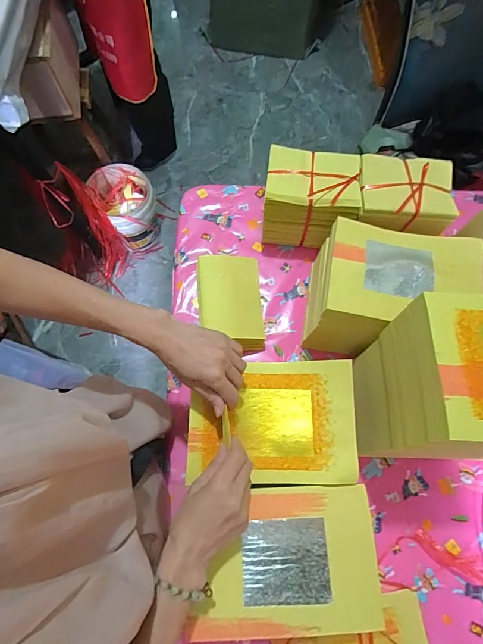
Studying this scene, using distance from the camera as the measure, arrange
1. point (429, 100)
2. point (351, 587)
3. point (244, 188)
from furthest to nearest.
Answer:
point (429, 100)
point (244, 188)
point (351, 587)

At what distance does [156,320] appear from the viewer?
15.80 inches

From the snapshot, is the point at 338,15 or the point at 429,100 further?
the point at 338,15

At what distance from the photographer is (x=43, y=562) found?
235 millimetres

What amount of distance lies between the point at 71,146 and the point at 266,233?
4.428ft

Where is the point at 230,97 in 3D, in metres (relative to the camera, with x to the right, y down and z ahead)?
(-0.056, -1.134, 1.723)

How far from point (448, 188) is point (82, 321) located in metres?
0.620

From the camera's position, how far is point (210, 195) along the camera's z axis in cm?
72.2

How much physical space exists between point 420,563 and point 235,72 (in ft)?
6.806

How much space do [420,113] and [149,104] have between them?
1107 mm

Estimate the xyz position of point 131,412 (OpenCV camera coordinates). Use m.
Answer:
(-0.158, 0.129, 0.488)

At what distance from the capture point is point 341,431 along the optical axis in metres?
0.463

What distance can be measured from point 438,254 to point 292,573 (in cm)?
49.6

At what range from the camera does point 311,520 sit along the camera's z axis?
43.5 cm

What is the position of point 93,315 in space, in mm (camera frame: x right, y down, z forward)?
(-164, -7, 378)

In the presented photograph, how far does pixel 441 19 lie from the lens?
85.9 centimetres

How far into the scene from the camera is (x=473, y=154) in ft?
3.209

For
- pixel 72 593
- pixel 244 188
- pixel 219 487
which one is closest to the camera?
pixel 72 593

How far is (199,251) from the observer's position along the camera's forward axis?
2.273 feet

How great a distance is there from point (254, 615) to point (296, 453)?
7.32 inches

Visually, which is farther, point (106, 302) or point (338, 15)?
point (338, 15)

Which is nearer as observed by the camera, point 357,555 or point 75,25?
point 357,555

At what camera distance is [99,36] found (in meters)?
1.061
